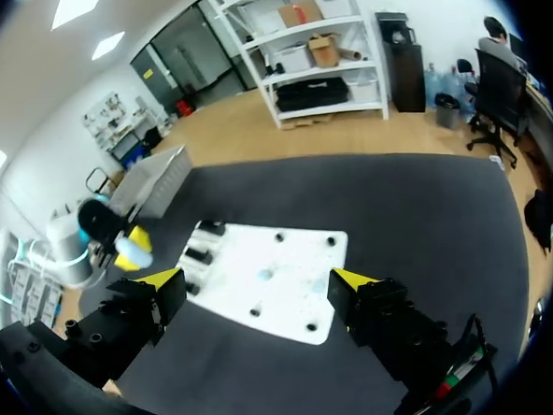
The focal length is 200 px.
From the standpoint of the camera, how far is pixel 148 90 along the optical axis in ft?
11.078

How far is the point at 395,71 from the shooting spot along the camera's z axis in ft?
3.952

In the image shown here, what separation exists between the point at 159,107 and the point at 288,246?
5067 mm

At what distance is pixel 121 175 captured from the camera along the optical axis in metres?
3.003

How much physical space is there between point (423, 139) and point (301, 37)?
145.6 centimetres

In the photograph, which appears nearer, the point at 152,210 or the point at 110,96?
the point at 152,210

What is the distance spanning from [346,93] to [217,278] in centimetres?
185.4

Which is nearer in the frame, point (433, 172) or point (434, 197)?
point (434, 197)

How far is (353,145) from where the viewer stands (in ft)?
4.833

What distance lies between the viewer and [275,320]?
0.767 ft

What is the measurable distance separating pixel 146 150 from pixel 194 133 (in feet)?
3.824

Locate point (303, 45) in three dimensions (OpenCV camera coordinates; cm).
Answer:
(25.0, -135.9, 124.1)

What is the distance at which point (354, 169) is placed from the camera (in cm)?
34.7

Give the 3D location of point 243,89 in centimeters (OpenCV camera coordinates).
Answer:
(-60.7, -226.2, 326.7)

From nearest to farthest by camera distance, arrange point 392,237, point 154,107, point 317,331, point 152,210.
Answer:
point 317,331 → point 392,237 → point 152,210 → point 154,107

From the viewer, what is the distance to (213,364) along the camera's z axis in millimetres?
213

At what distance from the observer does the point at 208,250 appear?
31.3cm

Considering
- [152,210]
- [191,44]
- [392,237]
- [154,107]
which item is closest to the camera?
[392,237]

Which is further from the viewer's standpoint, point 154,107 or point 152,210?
point 154,107

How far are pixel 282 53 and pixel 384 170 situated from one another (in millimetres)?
1608

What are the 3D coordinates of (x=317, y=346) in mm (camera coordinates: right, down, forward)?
(52, 171, 196)

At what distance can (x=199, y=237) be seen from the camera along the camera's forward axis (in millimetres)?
376

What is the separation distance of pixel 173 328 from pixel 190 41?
4.182 m
